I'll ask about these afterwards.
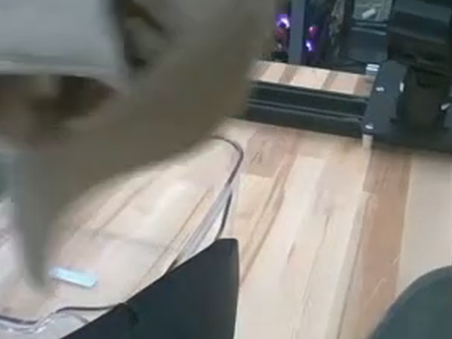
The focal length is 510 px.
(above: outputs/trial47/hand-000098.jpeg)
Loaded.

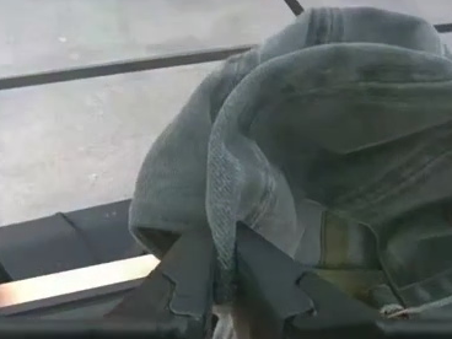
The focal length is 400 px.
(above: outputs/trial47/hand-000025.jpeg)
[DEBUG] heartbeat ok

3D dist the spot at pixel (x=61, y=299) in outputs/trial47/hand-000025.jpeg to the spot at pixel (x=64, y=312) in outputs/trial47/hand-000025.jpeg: 0.4 inches
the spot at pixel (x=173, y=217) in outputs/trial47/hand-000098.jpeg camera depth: 17.9 inches
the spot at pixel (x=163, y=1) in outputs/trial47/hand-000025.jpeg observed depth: 85.2 inches
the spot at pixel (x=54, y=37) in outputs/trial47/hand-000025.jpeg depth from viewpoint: 74.2 inches
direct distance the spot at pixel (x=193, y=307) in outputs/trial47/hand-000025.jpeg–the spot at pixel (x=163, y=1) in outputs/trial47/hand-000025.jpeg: 91.8 inches
